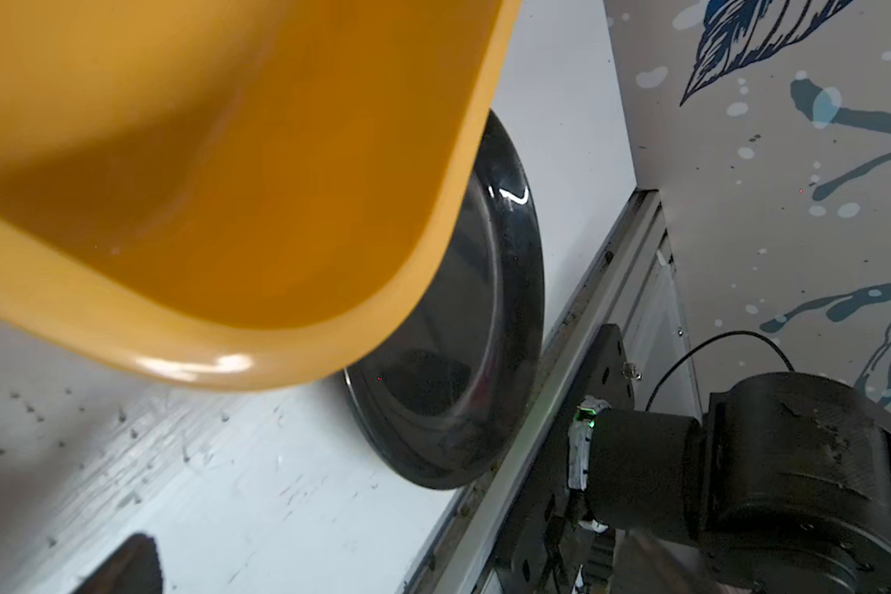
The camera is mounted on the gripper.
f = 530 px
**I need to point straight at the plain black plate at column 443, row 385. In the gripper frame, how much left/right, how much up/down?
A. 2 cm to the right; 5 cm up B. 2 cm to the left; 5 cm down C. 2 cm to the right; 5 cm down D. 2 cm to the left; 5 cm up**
C. 2 cm to the right; 5 cm down

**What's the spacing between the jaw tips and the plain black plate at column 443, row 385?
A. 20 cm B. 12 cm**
B. 12 cm

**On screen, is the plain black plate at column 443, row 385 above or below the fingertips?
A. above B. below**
A. above

